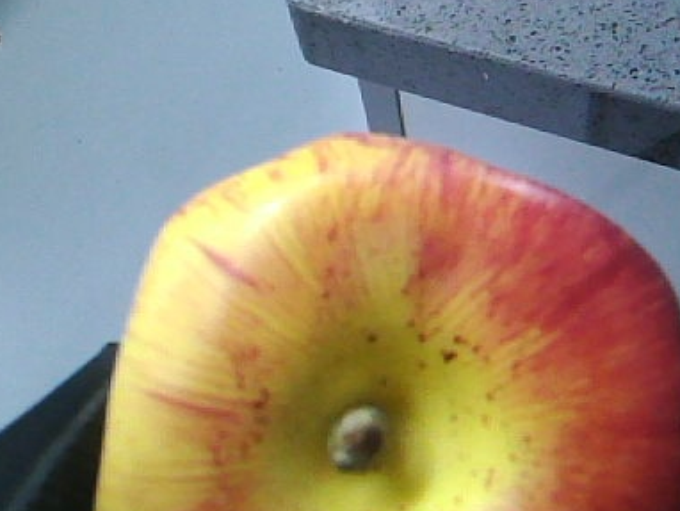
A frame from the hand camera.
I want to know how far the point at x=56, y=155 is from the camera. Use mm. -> 1301
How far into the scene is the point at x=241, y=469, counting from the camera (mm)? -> 90
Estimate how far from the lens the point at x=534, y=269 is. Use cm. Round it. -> 9
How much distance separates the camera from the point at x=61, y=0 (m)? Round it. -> 1.42
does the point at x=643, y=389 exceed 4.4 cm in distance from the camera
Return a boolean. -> true
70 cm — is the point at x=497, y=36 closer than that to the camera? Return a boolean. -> true
